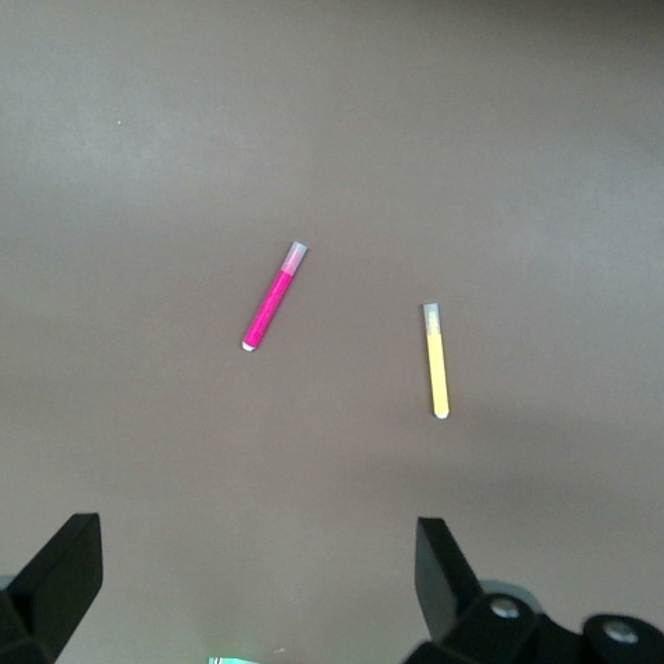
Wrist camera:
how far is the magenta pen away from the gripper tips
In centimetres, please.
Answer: Around 44.5 centimeters
